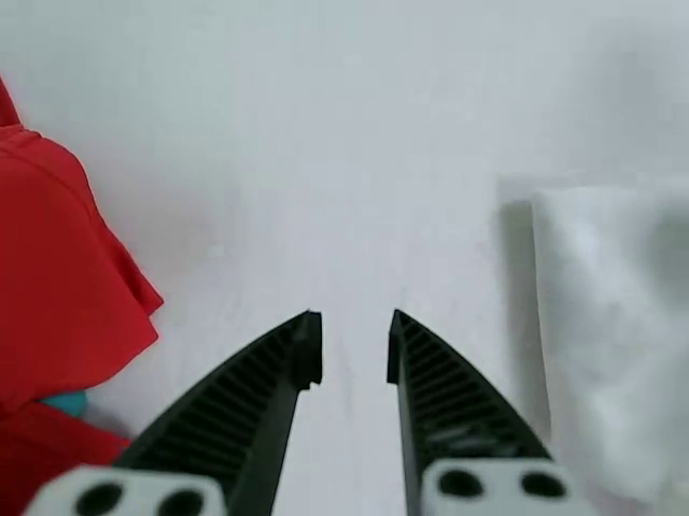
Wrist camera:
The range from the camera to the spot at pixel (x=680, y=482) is 215 mm.
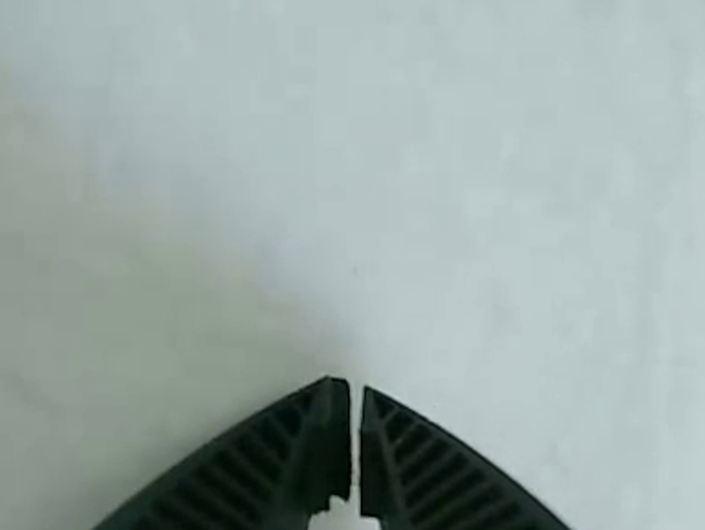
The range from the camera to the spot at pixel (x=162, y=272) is 128 mm.
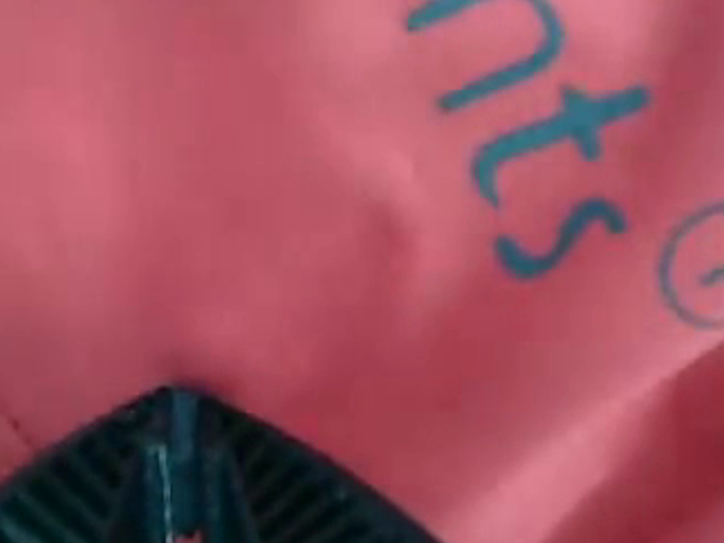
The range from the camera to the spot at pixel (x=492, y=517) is 133 mm.
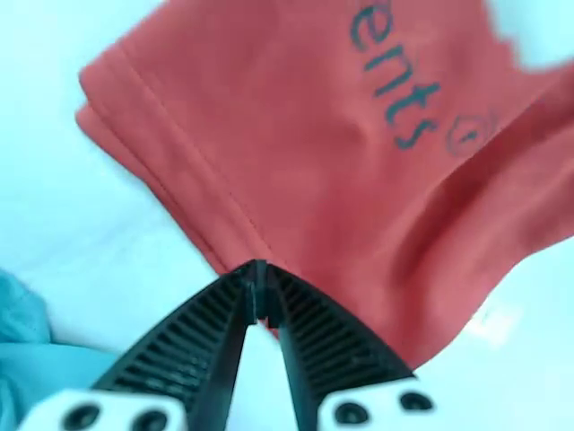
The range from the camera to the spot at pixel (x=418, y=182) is 152 mm.
